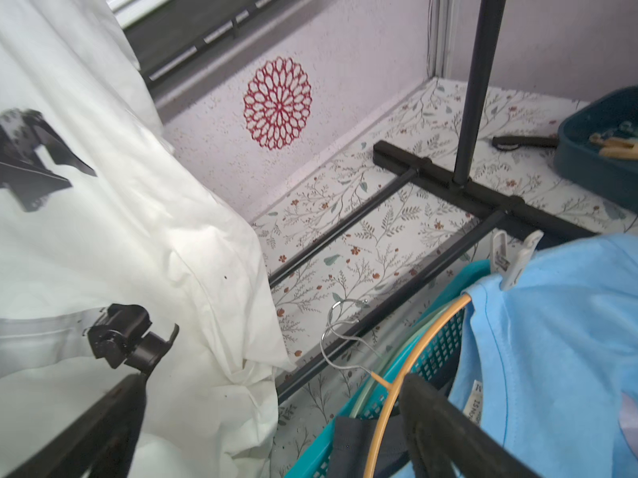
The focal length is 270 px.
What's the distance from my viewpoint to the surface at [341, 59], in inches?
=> about 22.4in
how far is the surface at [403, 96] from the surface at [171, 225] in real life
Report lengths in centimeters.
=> about 67.9cm
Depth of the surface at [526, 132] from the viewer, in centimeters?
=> about 55.8cm
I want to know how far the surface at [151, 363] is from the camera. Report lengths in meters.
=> about 0.261m
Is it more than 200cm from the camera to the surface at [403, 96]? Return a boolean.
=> false
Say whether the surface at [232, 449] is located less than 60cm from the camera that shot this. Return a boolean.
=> true
